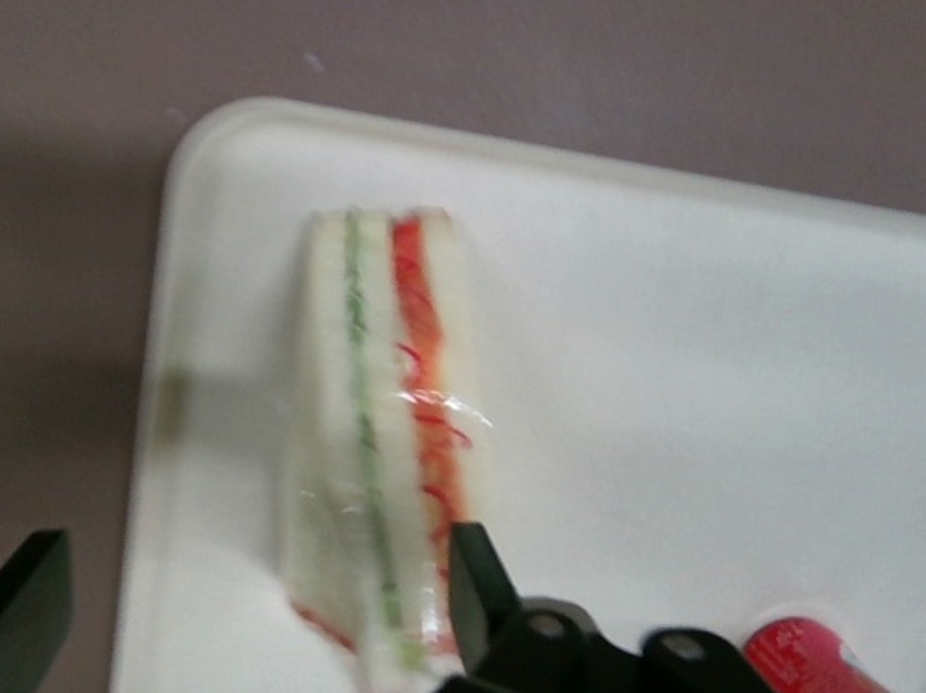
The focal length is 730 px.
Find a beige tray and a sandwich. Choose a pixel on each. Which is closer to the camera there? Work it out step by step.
Beige tray: at (700, 392), depth: about 29.3 cm
Sandwich: at (381, 429), depth: about 21.5 cm
Depths: 21.5 < 29.3
Closer: sandwich
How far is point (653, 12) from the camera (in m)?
0.262
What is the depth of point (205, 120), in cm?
25.0
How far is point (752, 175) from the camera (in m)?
0.278
